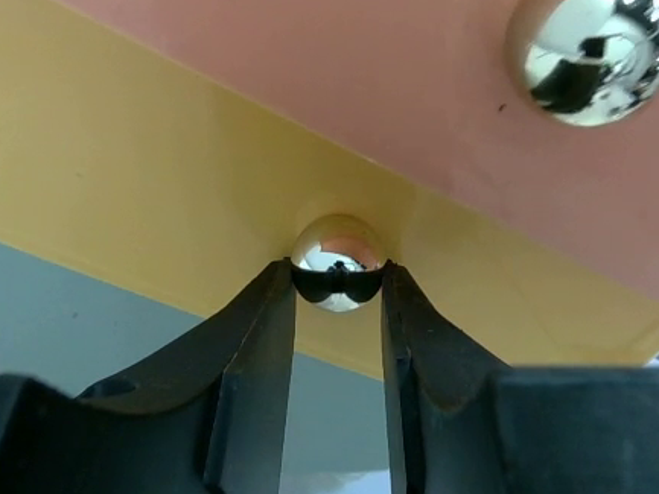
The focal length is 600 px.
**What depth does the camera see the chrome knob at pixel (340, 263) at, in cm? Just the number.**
13

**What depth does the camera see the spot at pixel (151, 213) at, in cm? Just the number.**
14

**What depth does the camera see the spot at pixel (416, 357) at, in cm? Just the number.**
9

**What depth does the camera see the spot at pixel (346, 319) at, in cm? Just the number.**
15

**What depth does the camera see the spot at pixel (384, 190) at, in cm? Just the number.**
13

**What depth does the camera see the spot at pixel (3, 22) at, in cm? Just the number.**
11

